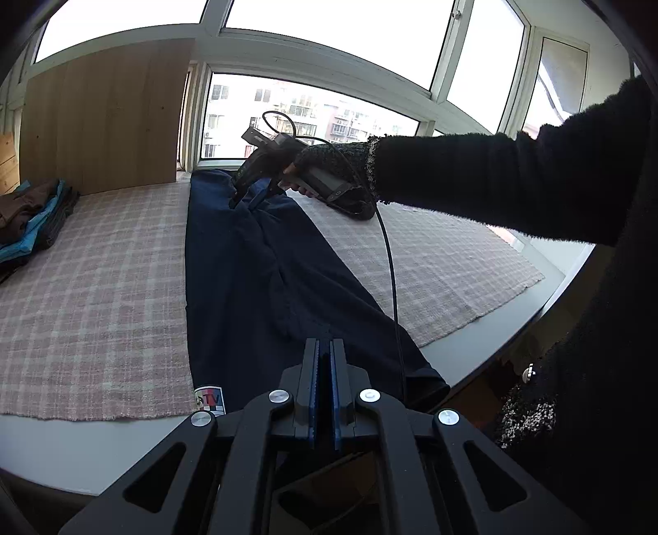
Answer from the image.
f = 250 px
**Is the spot at x=189, y=361 further back in the scene than the spot at x=332, y=132? Answer yes or no.**
No.

**So how far away from us is the spot at x=189, y=112 in this picture? Answer in centimetres. A rough figure will do. Leave out the unit.**
47

**What's the depth of the spot at x=250, y=395 in this frame? Answer in centimetres. A rough figure will do. Leave out the unit.**
19

**Is the spot at x=216, y=359 more than 44 cm from where the picture was taken? Answer yes or no.**
No.

**Say which is more distant from the camera: the spot at x=456, y=271 or the spot at x=147, y=226.**
spot at x=456, y=271

**For the log: distance between the spot at x=250, y=395 and the spot at x=332, y=132? Answer in centimetres. A rough figure will do. Leave out the unit.**
83

